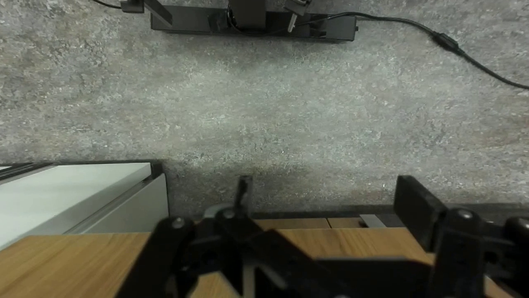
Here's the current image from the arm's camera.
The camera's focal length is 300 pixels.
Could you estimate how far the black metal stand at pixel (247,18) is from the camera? 79.3 centimetres
